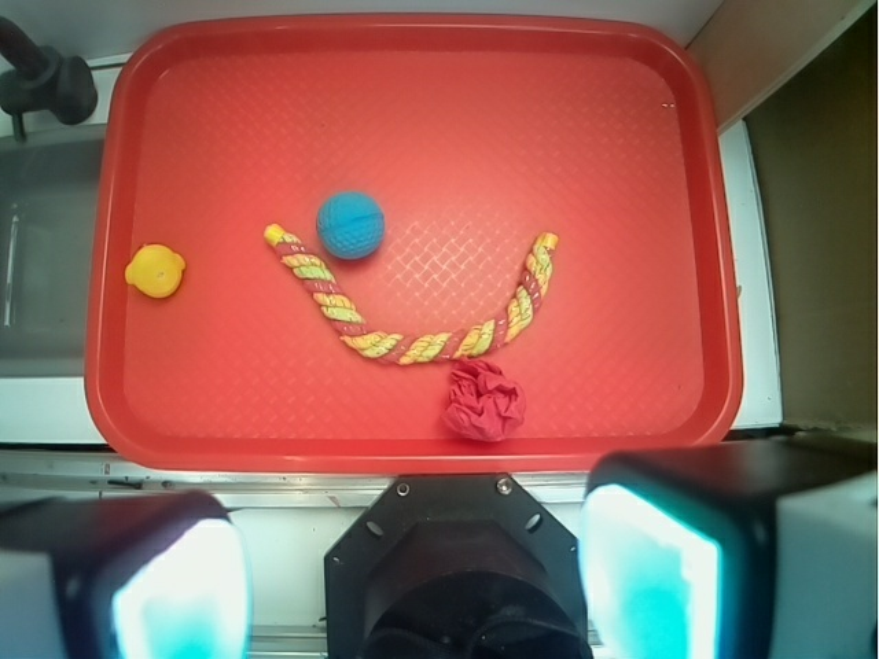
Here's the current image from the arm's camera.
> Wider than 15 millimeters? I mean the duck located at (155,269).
Yes.
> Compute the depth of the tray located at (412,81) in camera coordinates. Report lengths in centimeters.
30.1
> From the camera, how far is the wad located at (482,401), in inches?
9.6
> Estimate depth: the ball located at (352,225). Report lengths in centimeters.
25.0
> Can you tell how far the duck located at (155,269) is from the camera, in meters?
0.267
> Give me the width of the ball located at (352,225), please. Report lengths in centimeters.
3.8
